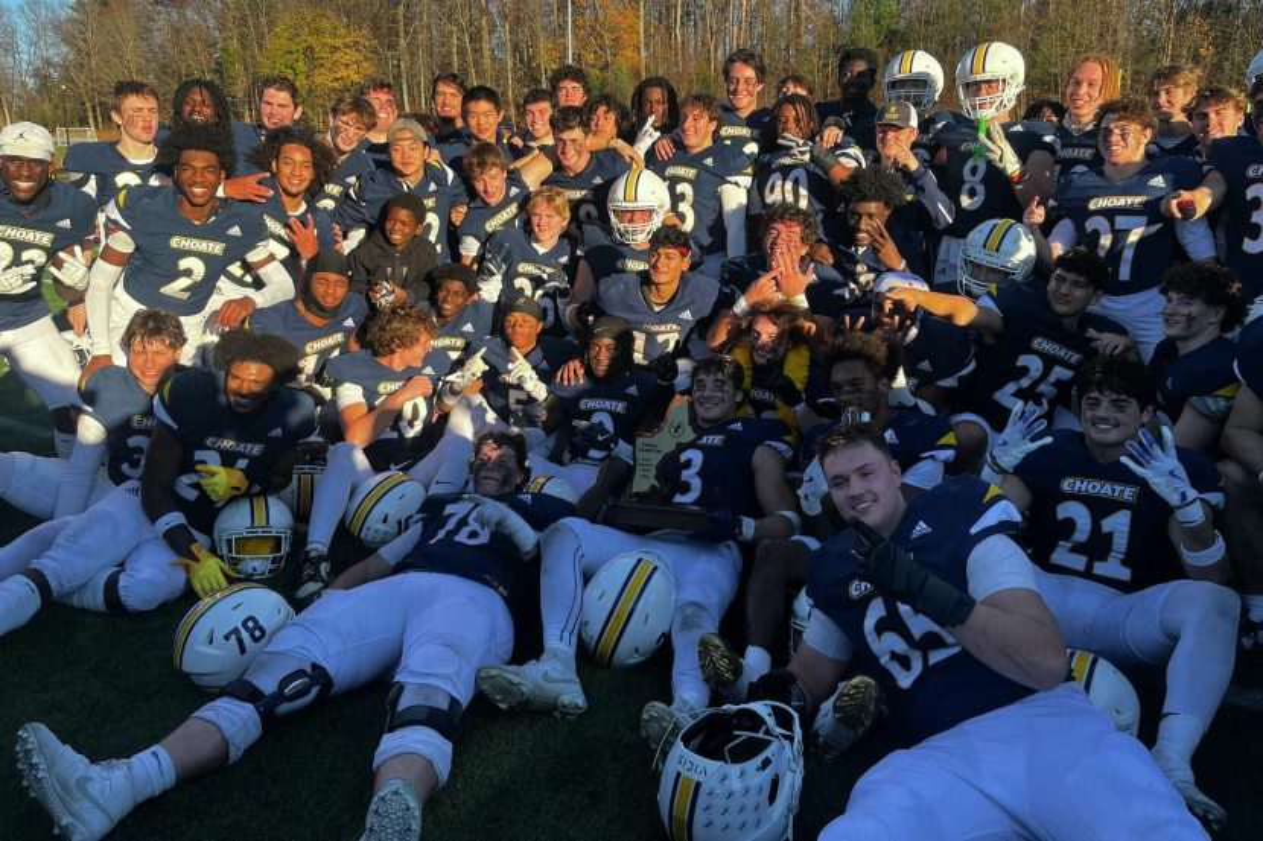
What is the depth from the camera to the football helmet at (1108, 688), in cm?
333.2
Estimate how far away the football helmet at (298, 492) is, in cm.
564.5
